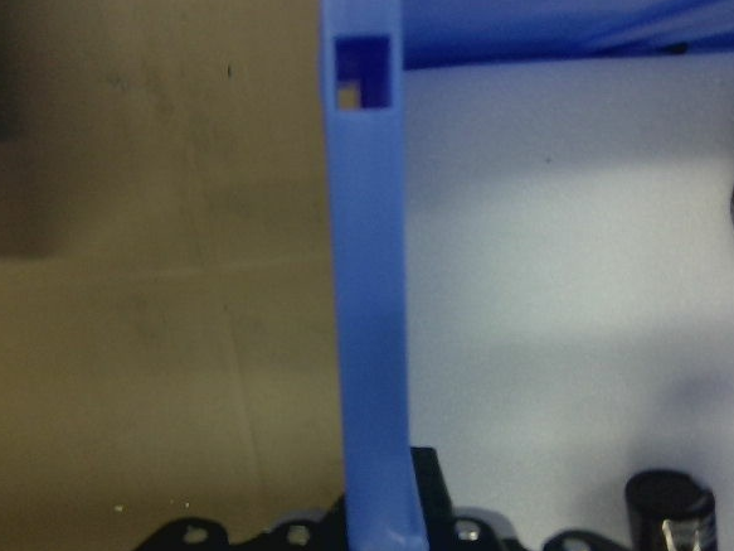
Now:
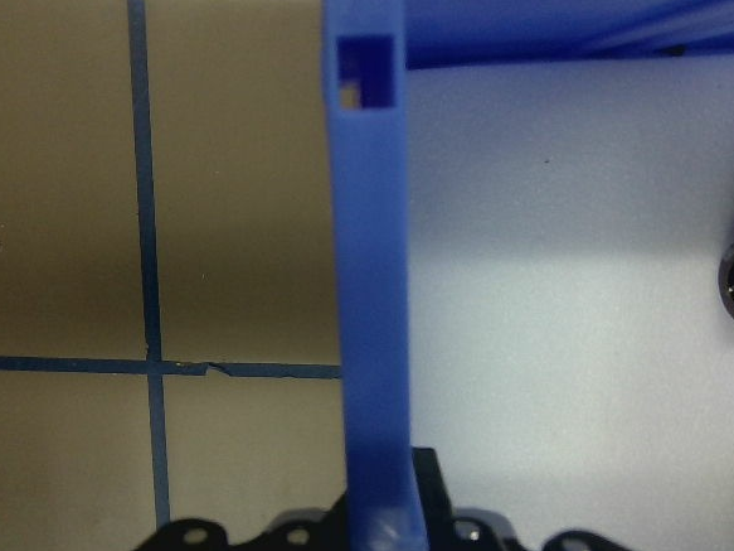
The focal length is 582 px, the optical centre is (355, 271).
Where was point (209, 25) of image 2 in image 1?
out of view
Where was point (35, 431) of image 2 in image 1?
out of view
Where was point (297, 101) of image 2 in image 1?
[17, 389]
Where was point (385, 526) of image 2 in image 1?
moved
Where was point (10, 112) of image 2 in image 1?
out of view
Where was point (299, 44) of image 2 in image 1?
[2, 344]
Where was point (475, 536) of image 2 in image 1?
on the gripper
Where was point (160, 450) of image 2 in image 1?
out of view
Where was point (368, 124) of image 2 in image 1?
moved
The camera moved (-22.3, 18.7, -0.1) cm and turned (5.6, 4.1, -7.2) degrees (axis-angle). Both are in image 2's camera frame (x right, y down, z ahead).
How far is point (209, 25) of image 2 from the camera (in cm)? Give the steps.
In image 1: out of view, so can't triangulate
Depth by eye ~ 34.5 cm
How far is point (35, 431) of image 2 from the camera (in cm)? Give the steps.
In image 1: out of view, so can't triangulate
Depth by eye ~ 40.3 cm
